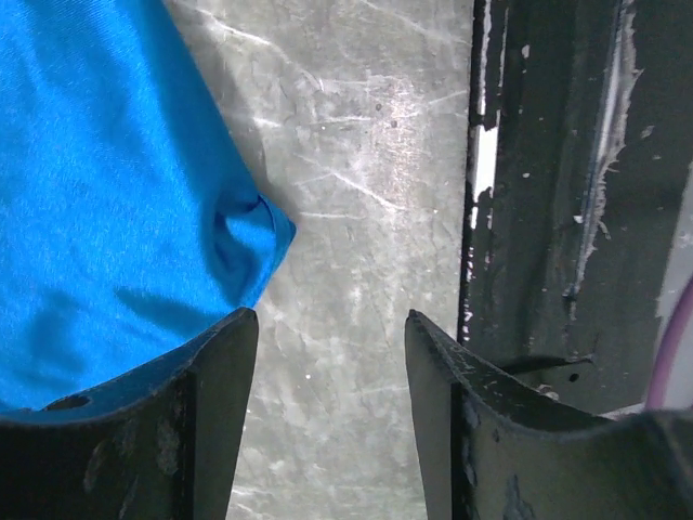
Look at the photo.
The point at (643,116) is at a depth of 0.215 m.
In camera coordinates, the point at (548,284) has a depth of 0.245 m.
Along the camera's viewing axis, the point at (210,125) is 0.178 m out.
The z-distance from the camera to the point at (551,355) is 0.265 m.
